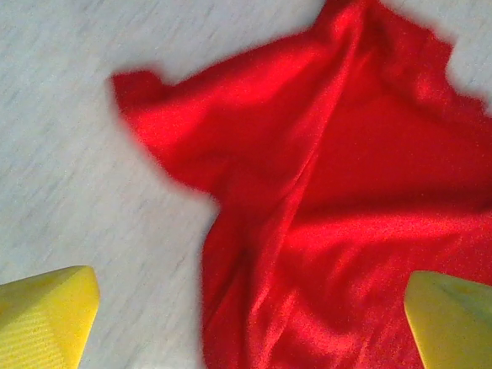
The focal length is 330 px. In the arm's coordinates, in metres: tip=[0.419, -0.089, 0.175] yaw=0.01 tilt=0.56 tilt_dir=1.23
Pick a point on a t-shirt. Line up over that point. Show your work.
T-shirt: pixel (355, 175)
Where the gripper would land: (207, 221)
Offset right in the picture: about 0.120 m
Offset up in the picture: about 0.036 m
Picture right, in the arm's axes = (cos(yaw), sin(yaw)) = (cos(0.01), sin(0.01)) = (1.000, 0.010)
Picture up, in the arm's axes = (-sin(yaw), cos(yaw)) = (-0.010, 1.000)
Move = offset right * picture right + offset up * picture up = 0.120 * (1.000, 0.010) + 0.036 * (-0.010, 1.000) = (0.120, 0.037) m
Target = tip + move = (0.419, -0.089) + (0.120, 0.037) = (0.539, -0.052) m
Length of the move = sqrt(0.120^2 + 0.037^2) = 0.126 m
Lined up before the move (within 0.02 m)? 0.126 >= 0.02, so no
